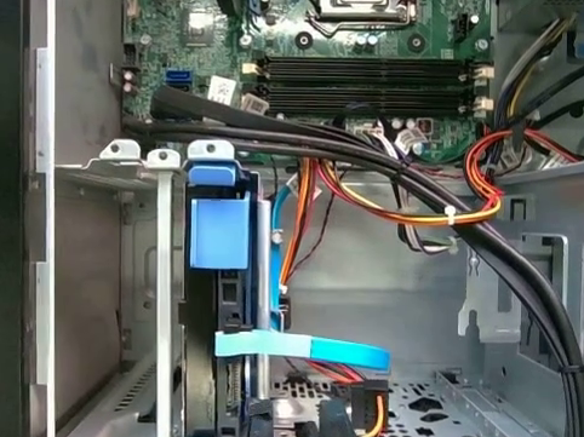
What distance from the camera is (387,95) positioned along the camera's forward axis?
12.56 inches

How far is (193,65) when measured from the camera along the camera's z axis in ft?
1.05

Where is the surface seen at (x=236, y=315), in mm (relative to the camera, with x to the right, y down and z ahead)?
(-22, 38, 185)

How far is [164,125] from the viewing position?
26.0cm

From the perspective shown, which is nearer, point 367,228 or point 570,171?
point 570,171

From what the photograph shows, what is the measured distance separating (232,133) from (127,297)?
152mm

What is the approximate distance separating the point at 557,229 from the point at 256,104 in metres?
0.17

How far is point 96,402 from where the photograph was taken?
236 millimetres

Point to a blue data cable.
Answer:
(299, 352)

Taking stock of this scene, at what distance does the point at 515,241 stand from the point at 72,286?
251 mm

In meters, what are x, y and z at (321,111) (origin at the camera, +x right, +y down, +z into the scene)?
(0.019, -0.069, 0.316)

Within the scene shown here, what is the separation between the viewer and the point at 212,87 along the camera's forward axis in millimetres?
252

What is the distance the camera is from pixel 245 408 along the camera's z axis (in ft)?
0.62

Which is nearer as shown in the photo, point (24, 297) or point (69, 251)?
point (24, 297)

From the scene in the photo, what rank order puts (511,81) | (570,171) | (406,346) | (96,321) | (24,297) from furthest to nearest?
1. (406,346)
2. (511,81)
3. (96,321)
4. (570,171)
5. (24,297)

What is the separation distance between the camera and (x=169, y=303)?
18.1 centimetres

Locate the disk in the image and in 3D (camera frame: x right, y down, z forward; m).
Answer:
(210, 350), at (-0.032, 0.051, 0.183)

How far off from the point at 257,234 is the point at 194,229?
0.03 metres

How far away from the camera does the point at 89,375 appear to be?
24.7cm
